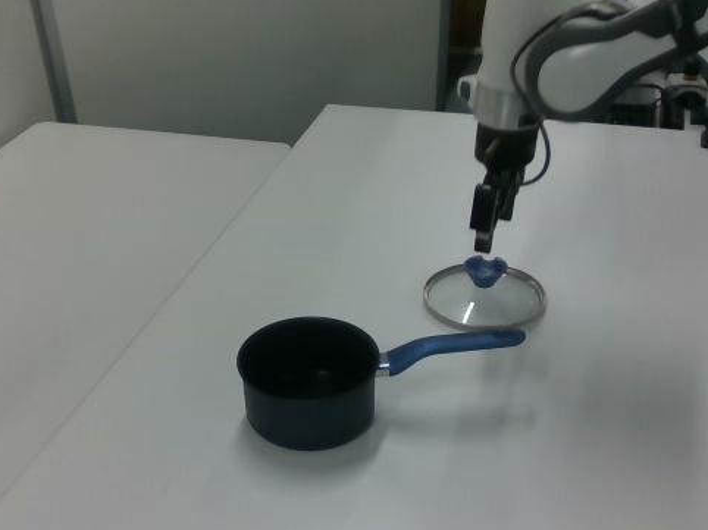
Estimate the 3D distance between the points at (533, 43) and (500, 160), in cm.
15.0
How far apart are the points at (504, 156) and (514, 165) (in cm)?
1.9
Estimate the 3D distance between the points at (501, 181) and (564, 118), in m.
0.17
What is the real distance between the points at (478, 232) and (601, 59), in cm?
30.1
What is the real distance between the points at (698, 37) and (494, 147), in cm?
28.1
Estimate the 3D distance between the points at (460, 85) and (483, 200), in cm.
15.7
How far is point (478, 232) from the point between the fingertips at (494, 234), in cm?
6.6
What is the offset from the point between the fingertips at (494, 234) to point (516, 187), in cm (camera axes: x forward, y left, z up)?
-2.7, -2.3, 5.9
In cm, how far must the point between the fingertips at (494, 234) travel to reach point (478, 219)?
7.3
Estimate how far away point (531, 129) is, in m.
1.10
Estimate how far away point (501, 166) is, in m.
1.11
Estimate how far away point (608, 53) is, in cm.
89.8
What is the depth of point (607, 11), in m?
0.96
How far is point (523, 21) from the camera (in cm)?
99.5
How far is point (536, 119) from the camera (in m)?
1.07
